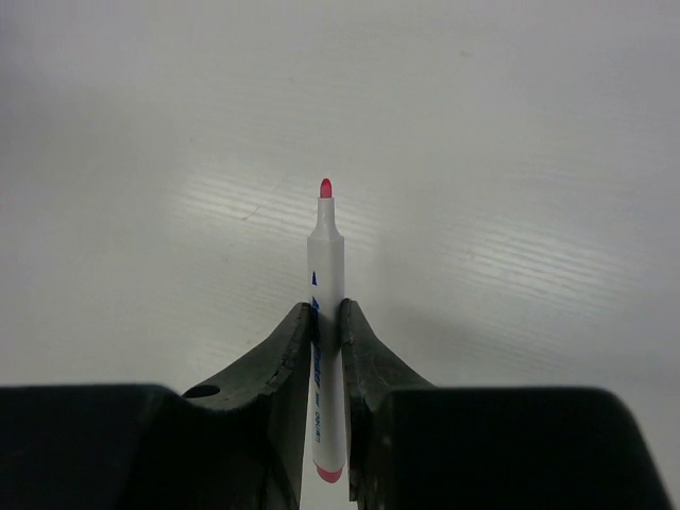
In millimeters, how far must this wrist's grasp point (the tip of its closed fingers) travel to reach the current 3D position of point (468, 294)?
98

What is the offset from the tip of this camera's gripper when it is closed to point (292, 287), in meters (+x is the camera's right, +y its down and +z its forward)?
(-0.022, -0.003, 0.083)

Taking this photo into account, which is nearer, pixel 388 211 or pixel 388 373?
pixel 388 373

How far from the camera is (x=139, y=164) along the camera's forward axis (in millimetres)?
250

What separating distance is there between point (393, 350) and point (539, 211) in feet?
0.34

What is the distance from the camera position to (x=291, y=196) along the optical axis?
0.23 meters

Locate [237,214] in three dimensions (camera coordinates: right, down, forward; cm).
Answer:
(-5.9, -2.5, 23.9)

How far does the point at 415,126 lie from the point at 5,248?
0.862 ft

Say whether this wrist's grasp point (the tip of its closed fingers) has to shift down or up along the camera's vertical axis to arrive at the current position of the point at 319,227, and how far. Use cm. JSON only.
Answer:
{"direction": "up", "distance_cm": 3.0}

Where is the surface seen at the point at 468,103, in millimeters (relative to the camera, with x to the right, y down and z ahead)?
(67, -82, 221)

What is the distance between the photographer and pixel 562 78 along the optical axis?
214 millimetres

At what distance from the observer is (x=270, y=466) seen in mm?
66

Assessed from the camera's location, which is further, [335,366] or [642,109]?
[642,109]

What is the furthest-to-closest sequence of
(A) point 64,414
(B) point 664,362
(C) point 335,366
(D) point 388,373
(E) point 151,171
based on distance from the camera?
(E) point 151,171, (B) point 664,362, (C) point 335,366, (D) point 388,373, (A) point 64,414

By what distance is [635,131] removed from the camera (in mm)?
208

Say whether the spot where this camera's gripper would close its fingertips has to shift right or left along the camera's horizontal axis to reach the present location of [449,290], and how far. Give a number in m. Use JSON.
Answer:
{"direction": "right", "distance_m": 0.062}

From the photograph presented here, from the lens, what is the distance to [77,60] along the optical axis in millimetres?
259

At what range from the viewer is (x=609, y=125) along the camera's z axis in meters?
0.21

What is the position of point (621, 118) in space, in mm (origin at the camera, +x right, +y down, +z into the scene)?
(141, -70, 209)

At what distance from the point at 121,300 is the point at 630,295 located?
27.8cm

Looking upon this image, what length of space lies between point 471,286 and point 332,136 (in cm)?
11.0

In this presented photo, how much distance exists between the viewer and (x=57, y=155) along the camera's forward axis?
0.26 m

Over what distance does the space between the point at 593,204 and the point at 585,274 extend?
0.04m

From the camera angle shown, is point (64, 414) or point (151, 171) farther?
point (151, 171)

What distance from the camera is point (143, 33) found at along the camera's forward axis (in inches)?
9.93

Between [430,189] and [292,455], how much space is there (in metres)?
0.17

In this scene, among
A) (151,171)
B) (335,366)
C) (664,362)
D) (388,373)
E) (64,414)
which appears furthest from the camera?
(151,171)
